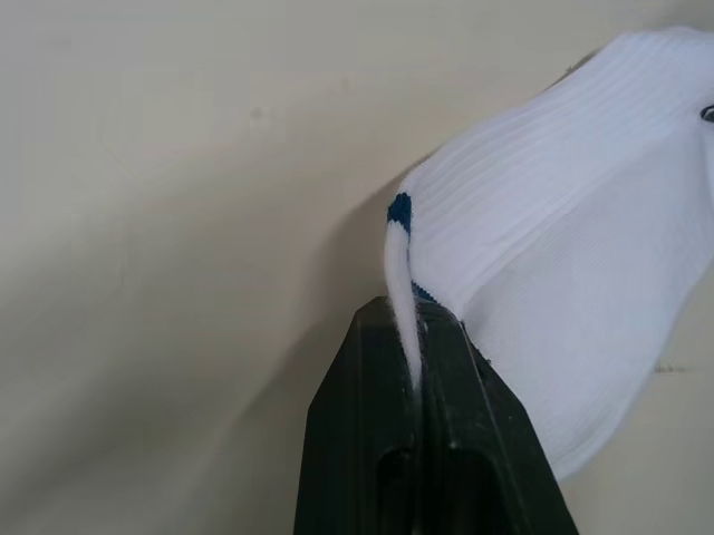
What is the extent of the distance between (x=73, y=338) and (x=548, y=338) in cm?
10.2

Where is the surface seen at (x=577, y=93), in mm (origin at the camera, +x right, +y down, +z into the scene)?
(71, -56, 142)

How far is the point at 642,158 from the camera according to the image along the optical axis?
0.14 meters

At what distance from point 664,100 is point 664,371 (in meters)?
0.09

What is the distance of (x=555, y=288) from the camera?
0.11 m

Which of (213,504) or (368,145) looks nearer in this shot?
(213,504)

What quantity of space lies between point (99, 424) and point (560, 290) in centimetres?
10.6

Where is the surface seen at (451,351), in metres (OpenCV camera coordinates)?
(0.014, 0.013, 0.069)

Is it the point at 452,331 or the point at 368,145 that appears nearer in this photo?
the point at 452,331

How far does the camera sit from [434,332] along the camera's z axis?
0.07 meters

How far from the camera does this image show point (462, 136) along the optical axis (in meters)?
0.12

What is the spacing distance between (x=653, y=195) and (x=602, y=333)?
53 millimetres

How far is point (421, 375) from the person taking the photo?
67mm

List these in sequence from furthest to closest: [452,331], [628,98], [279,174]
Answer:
[628,98] → [279,174] → [452,331]

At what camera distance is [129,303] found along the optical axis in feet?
0.28

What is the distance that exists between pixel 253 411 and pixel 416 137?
0.08m

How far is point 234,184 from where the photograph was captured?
99 millimetres

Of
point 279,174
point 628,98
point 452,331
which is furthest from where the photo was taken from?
point 628,98

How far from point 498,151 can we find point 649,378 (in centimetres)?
7.3

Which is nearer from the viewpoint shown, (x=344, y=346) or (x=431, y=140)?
(x=344, y=346)

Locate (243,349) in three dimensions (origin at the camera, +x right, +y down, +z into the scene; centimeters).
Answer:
(-2.3, 1.7, 8.8)

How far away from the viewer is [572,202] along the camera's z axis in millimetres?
123

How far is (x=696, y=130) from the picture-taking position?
0.15 metres
